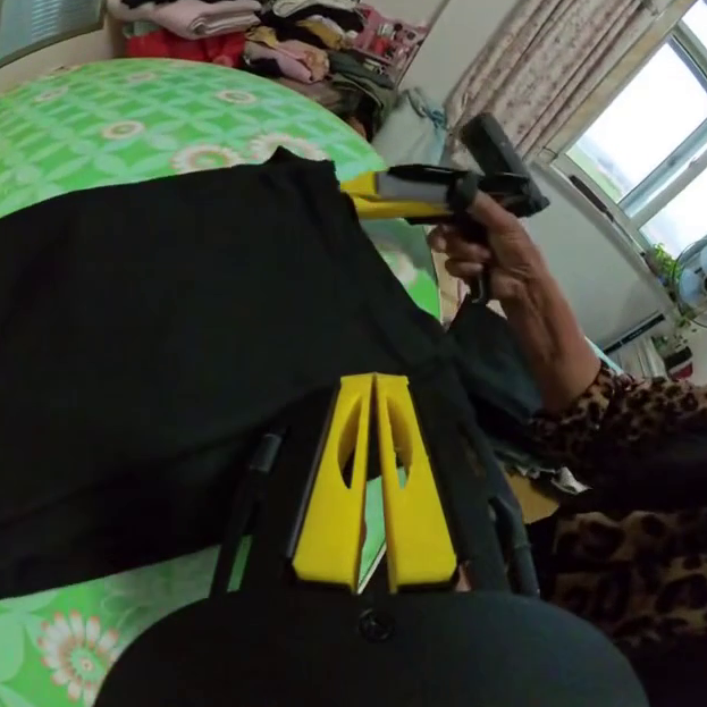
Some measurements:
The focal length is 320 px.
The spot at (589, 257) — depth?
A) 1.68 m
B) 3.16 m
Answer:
A)
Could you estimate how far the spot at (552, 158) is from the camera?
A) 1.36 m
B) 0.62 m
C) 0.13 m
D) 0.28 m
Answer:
A)
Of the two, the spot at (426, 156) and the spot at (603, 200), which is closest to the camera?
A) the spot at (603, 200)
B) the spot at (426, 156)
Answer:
B)
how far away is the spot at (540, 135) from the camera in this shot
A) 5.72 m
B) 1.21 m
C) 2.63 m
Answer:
B)
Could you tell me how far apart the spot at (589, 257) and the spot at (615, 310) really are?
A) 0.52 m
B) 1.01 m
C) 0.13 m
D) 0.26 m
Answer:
A)
